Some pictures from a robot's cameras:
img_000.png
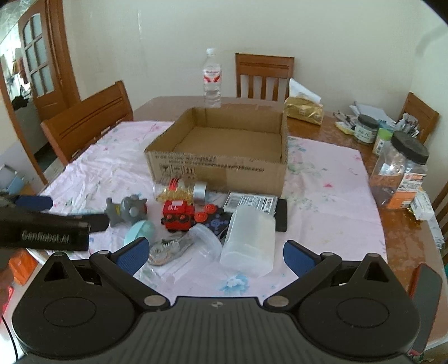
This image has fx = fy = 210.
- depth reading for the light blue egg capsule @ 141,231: 11.6 inches
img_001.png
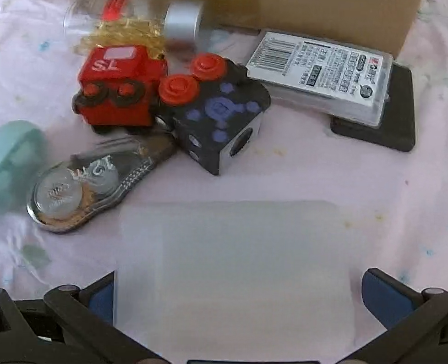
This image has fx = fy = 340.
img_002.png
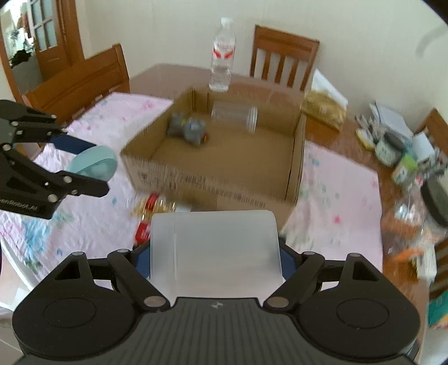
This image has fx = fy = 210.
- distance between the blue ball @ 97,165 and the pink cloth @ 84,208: 7.3 inches
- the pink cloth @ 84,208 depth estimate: 12.1 inches
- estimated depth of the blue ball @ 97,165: 6.7 inches
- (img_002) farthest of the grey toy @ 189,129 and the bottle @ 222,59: the bottle
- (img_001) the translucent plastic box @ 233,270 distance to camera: 4.6 inches
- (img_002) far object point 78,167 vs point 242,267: point 78,167
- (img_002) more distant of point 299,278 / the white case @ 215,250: the white case @ 215,250
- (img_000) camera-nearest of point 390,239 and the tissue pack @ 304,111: point 390,239
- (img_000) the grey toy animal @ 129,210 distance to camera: 12.5 inches
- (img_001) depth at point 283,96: 7.3 inches
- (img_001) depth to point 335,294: 4.4 inches
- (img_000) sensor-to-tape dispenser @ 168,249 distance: 11.4 inches
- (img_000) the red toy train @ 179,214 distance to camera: 12.5 inches
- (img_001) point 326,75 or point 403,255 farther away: point 326,75
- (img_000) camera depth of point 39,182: 56.3 inches
